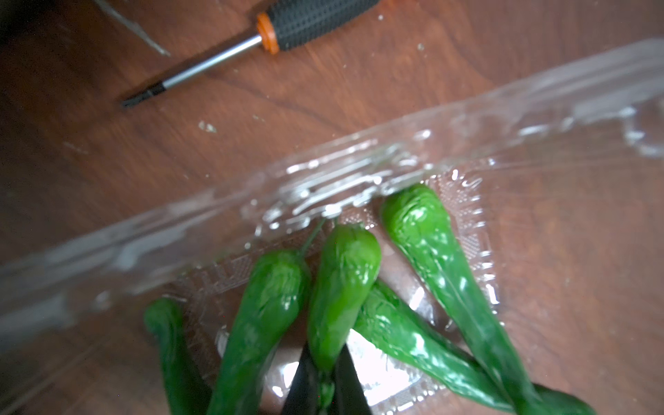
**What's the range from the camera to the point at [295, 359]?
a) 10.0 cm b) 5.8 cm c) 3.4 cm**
a

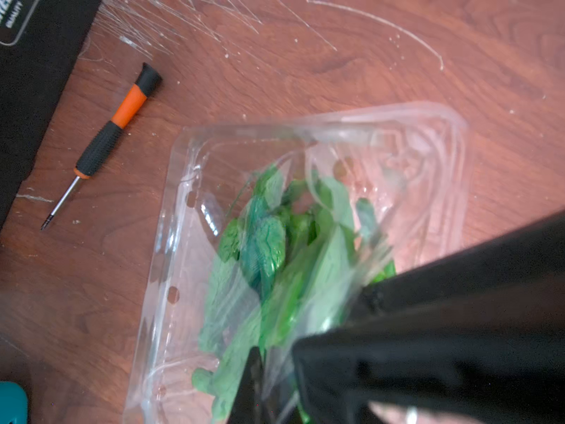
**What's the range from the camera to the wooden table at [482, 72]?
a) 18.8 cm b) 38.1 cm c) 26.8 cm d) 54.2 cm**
a

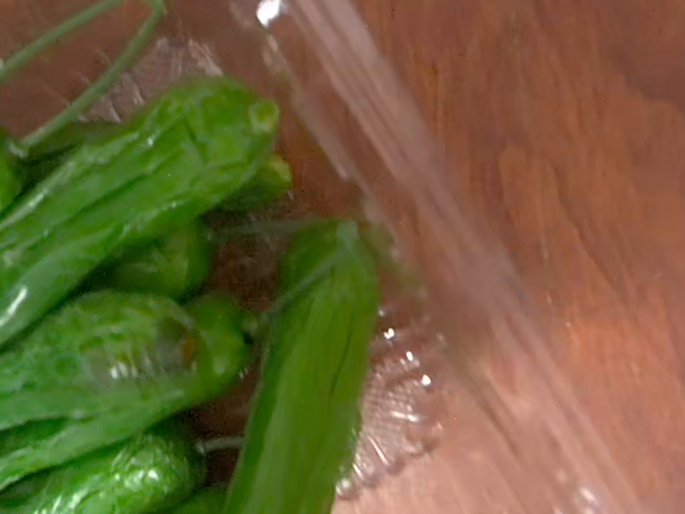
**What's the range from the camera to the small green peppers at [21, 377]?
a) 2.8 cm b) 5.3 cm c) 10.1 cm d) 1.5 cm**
c

